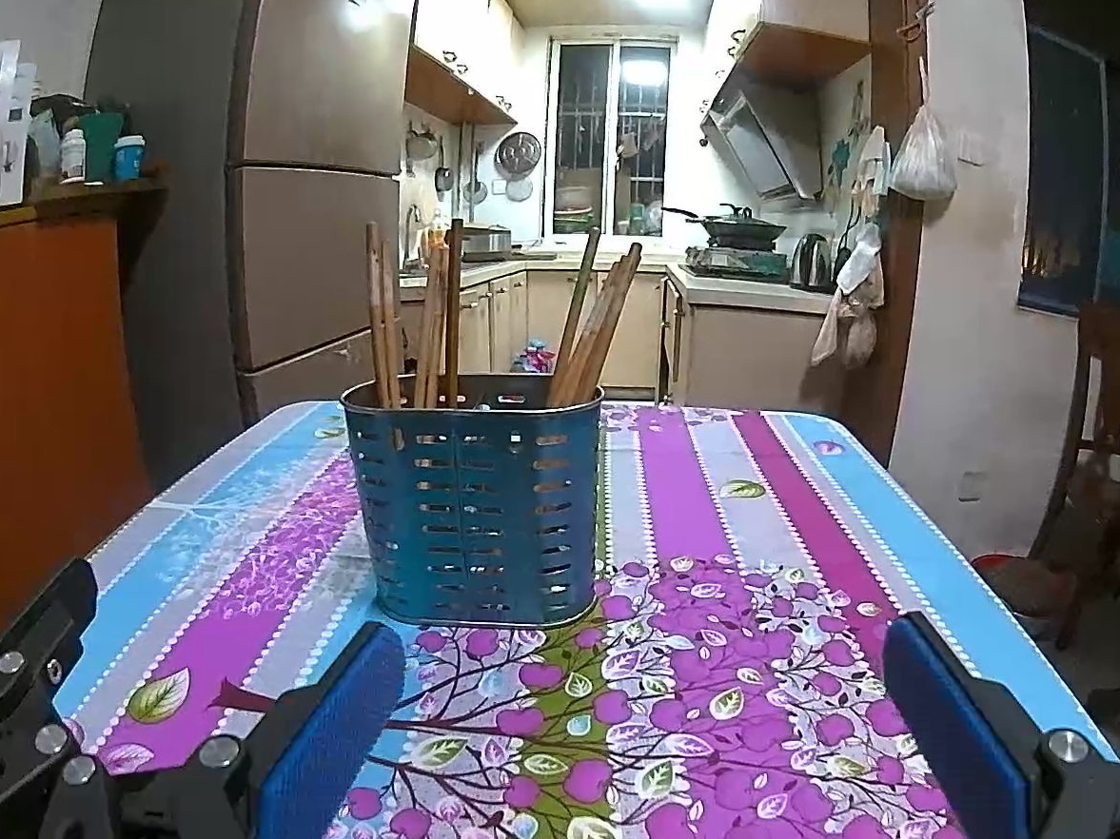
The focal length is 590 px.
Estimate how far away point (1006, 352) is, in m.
1.459
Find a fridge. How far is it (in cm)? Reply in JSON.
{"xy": [251, 45], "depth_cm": 59.3}
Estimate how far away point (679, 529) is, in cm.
47.6
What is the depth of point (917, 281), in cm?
137.7
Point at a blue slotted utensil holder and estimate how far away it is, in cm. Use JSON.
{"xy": [479, 500], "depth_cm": 31.3}
